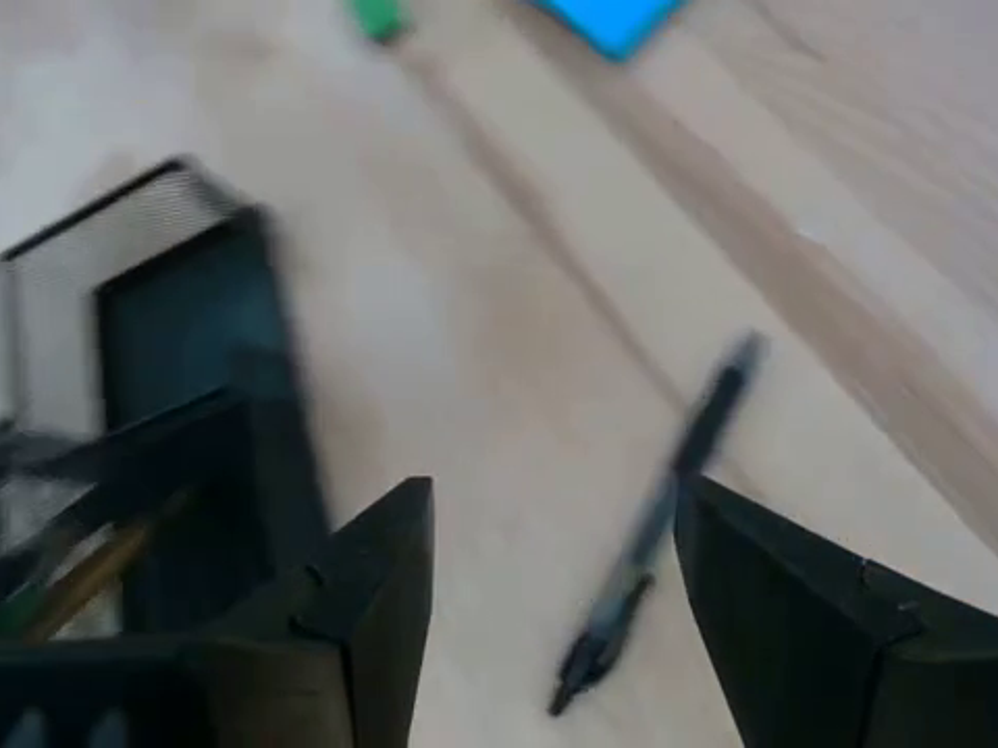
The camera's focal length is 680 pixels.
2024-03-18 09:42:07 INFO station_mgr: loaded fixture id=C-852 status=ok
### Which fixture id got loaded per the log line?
C-852

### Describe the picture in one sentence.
A blurry wrist-camera view of a light wooden surface with a pen lying between two dark gripper fingers, a black mesh organizer on the left, and green and blue items at the top edge.

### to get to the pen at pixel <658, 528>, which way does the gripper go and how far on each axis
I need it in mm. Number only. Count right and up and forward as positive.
43, -65, 94

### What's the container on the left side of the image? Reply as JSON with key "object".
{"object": "black mesh desk organizer"}

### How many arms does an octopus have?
Eight arms

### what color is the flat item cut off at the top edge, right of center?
It's bright blue.

